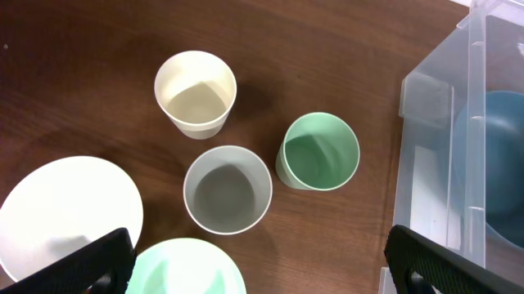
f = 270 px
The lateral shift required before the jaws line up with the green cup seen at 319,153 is 70 millimeters to the right.
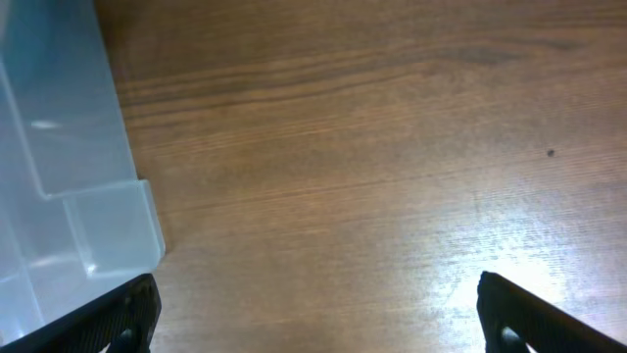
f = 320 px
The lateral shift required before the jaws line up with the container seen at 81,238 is 193 millimeters to the left.
